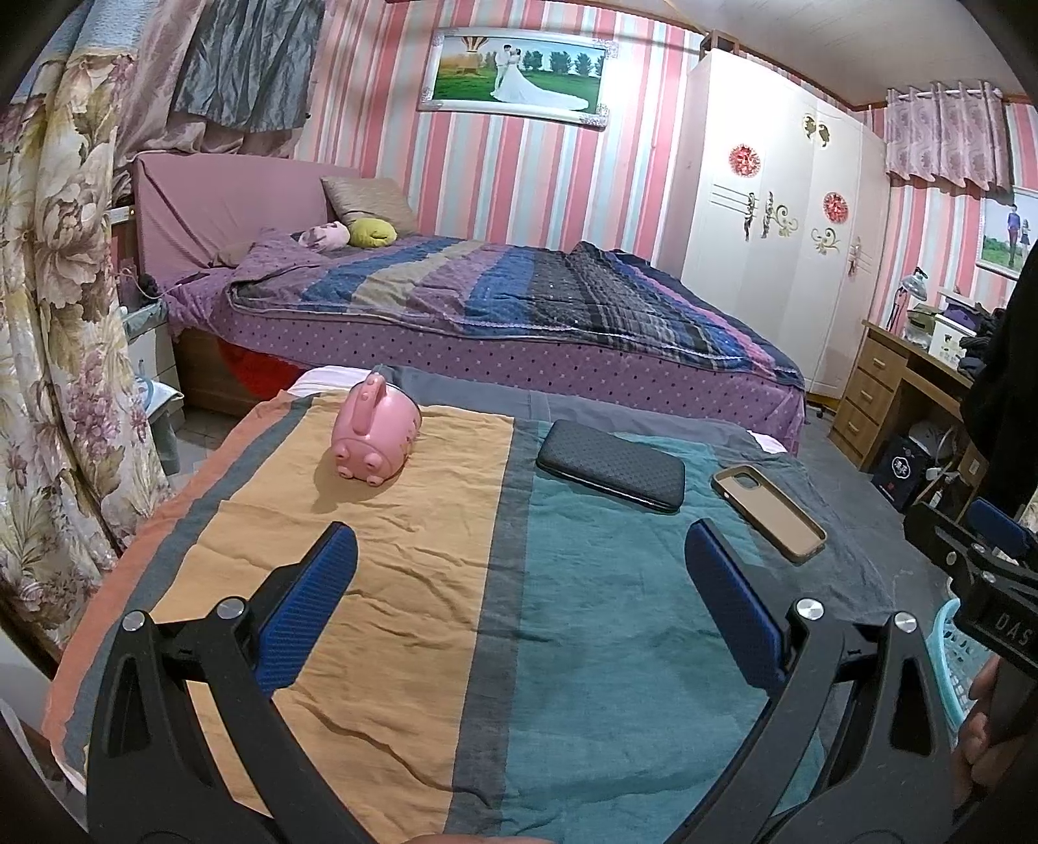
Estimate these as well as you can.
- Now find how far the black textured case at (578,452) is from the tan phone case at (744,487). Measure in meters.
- 0.206 m
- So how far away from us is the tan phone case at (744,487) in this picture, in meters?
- 0.406 m
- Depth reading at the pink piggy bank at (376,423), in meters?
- 0.322 m
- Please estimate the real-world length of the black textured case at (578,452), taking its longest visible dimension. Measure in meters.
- 0.152 m
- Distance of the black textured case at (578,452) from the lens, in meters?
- 0.401 m
